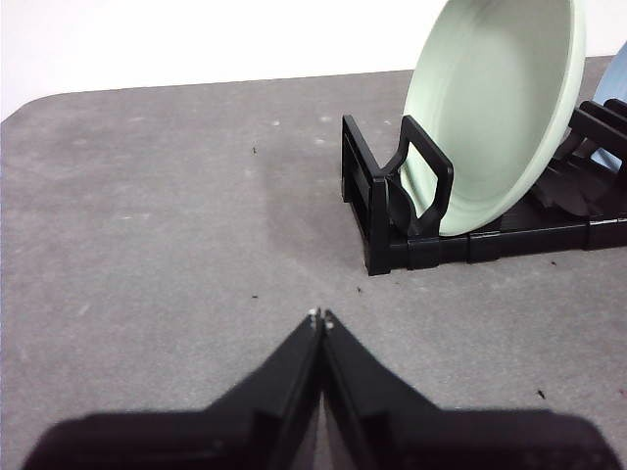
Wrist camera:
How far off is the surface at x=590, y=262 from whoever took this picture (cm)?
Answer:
Estimated at 32.7 centimetres.
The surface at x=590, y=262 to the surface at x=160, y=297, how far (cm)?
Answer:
I get 31.0 centimetres.
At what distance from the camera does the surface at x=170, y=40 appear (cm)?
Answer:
68.6 centimetres or so.
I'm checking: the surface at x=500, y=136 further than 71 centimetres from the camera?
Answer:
no
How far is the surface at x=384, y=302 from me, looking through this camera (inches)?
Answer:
11.9 inches, roughly.
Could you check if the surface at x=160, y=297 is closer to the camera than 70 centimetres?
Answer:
yes
